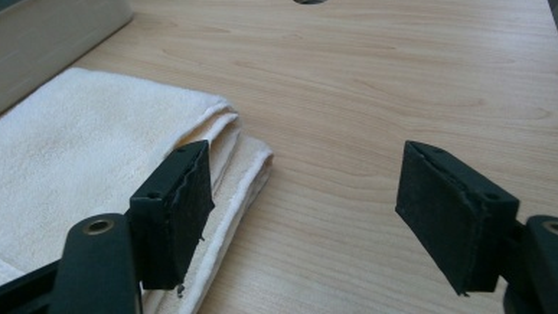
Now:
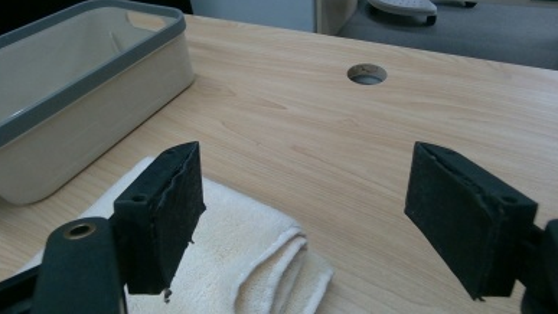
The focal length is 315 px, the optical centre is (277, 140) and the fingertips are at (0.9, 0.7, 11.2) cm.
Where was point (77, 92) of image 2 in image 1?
out of view
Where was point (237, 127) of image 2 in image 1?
[179, 52]
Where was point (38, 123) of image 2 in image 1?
out of view
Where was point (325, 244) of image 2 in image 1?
[267, 139]
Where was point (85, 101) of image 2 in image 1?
out of view
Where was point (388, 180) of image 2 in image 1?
[332, 80]
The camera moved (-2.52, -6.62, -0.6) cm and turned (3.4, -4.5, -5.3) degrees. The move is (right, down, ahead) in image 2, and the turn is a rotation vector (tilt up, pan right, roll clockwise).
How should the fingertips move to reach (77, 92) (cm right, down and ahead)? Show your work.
Same point in image 1: out of view, so can't triangulate
Estimated depth: about 27.9 cm
Right of the camera: about -18.0 cm
Down from the camera: about -4.3 cm
Offset = (right, down, depth) - fingertips = (-18.0, -4.3, 27.9) - (0.9, 0.7, 11.2) = (-18.9, -5.0, 16.7) cm
Between the fingers? no
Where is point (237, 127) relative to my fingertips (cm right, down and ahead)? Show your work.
Same point in image 1: (179, 52)
Lens distortion: small
Without the rotation = (179, 52) rotated by (-3.4, 4.5, 5.3) degrees = (214, 66)
Shift in y = 66 - 127 = -61 px
Pixels from centre = 66 - 140 = -74 px
Depth = (focal length * move down - pixels from centre * move ahead) / shift = (315 * (-6.62) - (-74) * (-0.6)) / (-61) = (-2085.3 - 44.4) / (-61) = -2129.7 / (-61) = 34.9 cm
Right of the camera = (x - centre x) * depth / focal length = (237 - 277) * 34.9 / 315 = -4.4 cm
Down from the camera = (y - centre y) * depth / focal length = (127 - 140) * 34.9 / 315 = -1.4 cm
Offset = (right, down, depth) - fingertips = (-4.4, -1.4, 34.9) - (0.9, 0.7, 11.2) = (-5.3, -2.1, 23.7) cm
Between the fingers? no
